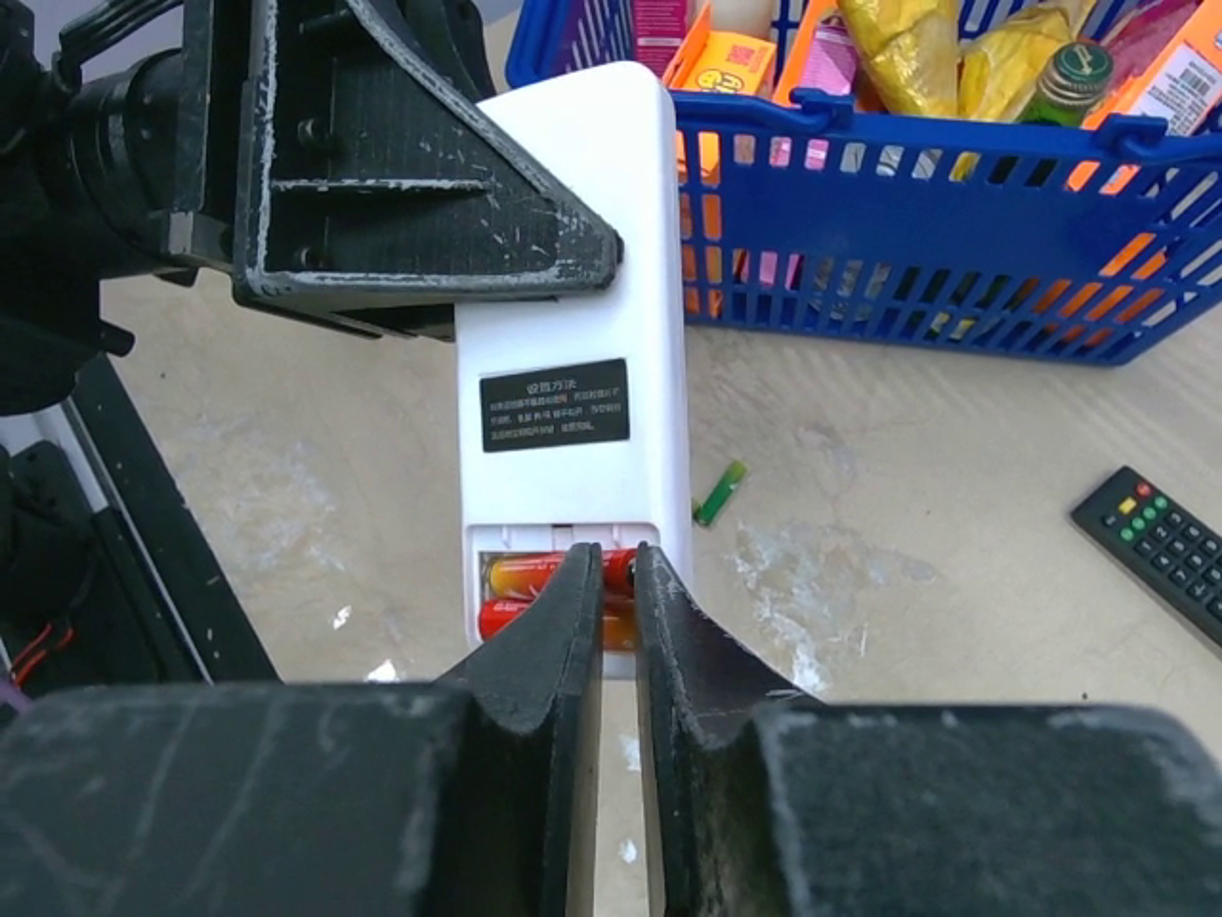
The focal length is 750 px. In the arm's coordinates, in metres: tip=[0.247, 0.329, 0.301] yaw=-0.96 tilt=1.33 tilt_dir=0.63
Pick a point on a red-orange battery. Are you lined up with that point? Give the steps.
Red-orange battery: at (516, 577)
Going straight down, the gripper lands at: (619, 560)
Error right in the image ≈ -0.023 m
Error up in the image ≈ 0.000 m
Image right, in the arm's axes = (cos(yaw), sin(yaw)) = (cos(-0.96), sin(-0.96)) = (0.574, -0.819)
Image up, in the arm's axes = (-sin(yaw), cos(yaw)) = (0.819, 0.574)
Move = error right × image right + error up × image up = -0.023 × (0.574, -0.819) + 0.000 × (0.819, 0.574) = (-0.013, 0.019) m
Target = tip + move = (0.247, 0.329) + (-0.013, 0.019) = (0.234, 0.348) m
Distance to move = √((-0.013)² + 0.019²) = 0.023 m
Lined up (within 0.02 m)? 0.023 ≥ 0.02, so no
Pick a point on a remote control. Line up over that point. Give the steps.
Remote control: at (1131, 516)
Going straight down, the gripper lands at: (619, 560)
Error right in the image ≈ 0.270 m
Error up in the image ≈ 0.111 m
Image right, in the arm's axes = (cos(yaw), sin(yaw)) = (cos(-0.96), sin(-0.96)) = (0.574, -0.819)
Image up, in the arm's axes = (-sin(yaw), cos(yaw)) = (0.819, 0.574)
Move = error right × image right + error up × image up = 0.270 × (0.574, -0.819) + 0.111 × (0.819, 0.574) = (0.246, -0.157) m
Target = tip + move = (0.247, 0.329) + (0.246, -0.157) = (0.493, 0.172) m
Distance to move = √(0.246² + (-0.157)²) = 0.292 m
Already lined up (within 0.02 m)? 0.292 ≥ 0.02, so no
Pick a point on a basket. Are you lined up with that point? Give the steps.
Basket: at (898, 249)
Going straight down, the gripper lands at: (619, 560)
Error right in the image ≈ 0.131 m
Error up in the image ≈ 0.224 m
Image right, in the arm's axes = (cos(yaw), sin(yaw)) = (cos(-0.96), sin(-0.96)) = (0.574, -0.819)
Image up, in the arm's axes = (-sin(yaw), cos(yaw)) = (0.819, 0.574)
Move = error right × image right + error up × image up = 0.131 × (0.574, -0.819) + 0.224 × (0.819, 0.574) = (0.259, 0.021) m
Target = tip + move = (0.247, 0.329) + (0.259, 0.021) = (0.506, 0.350) m
Distance to move = √(0.259² + 0.021²) = 0.260 m
Lined up (within 0.02 m)? 0.260 ≥ 0.02, so no
